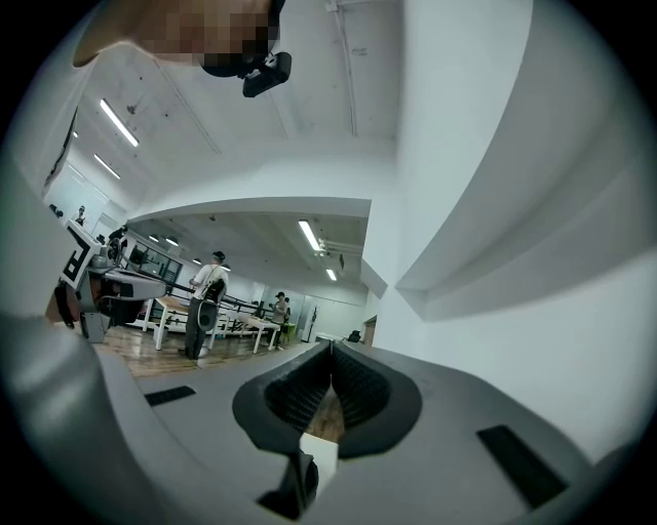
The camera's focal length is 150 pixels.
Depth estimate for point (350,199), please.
1198 mm

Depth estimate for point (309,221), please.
3242 mm

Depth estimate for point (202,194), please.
1783 mm

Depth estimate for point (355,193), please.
1194 mm

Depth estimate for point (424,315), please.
650 mm

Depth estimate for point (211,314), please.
2238 mm

